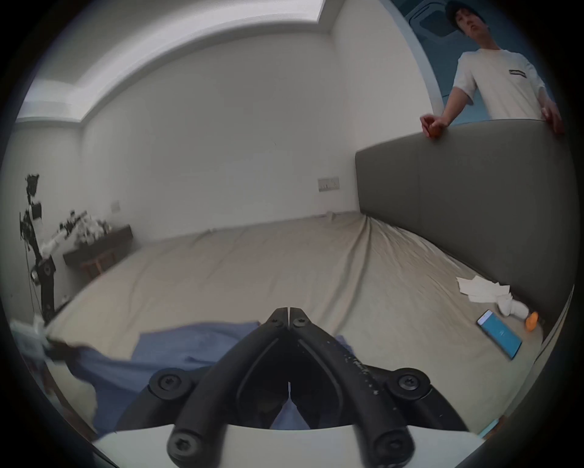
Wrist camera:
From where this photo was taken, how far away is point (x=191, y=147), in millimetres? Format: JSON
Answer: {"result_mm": 1145}
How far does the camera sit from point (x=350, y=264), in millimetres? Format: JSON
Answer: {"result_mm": 596}
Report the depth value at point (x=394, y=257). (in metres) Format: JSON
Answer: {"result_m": 0.593}
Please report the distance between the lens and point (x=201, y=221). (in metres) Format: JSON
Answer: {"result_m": 1.339}
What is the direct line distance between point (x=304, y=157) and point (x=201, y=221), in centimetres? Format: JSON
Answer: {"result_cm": 99.3}
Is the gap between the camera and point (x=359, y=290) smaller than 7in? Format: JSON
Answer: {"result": false}
